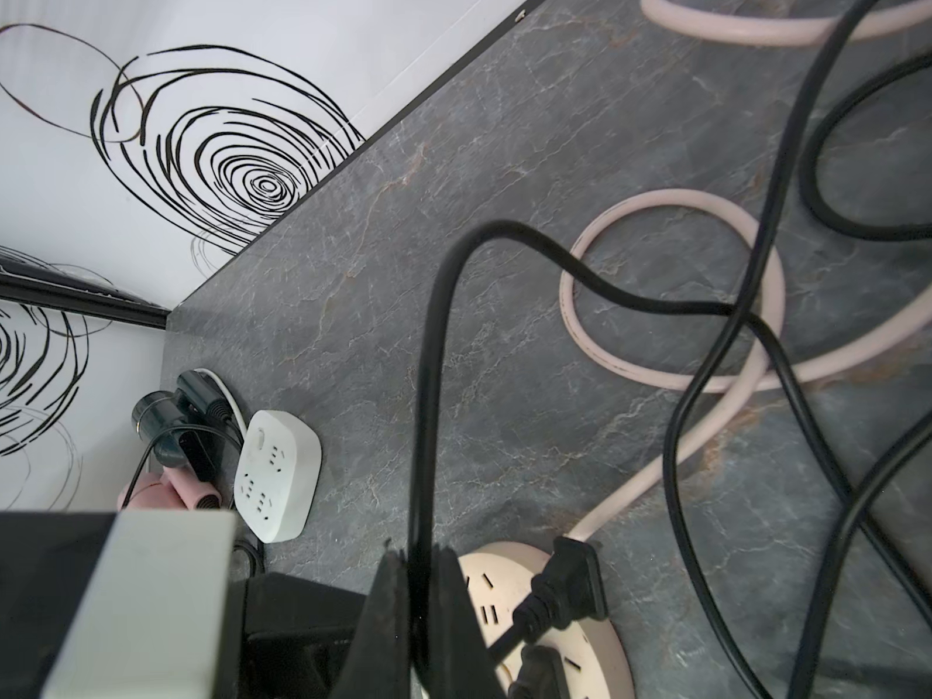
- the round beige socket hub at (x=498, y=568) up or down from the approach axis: down
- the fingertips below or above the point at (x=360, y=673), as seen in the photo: above
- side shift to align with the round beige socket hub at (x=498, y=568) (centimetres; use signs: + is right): +4.0
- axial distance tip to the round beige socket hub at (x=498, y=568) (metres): 0.072
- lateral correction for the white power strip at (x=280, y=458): left
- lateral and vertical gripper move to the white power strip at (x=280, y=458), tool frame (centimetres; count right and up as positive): (-12.6, -15.2)
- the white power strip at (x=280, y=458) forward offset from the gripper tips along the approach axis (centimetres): 20.8
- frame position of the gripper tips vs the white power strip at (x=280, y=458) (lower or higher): lower
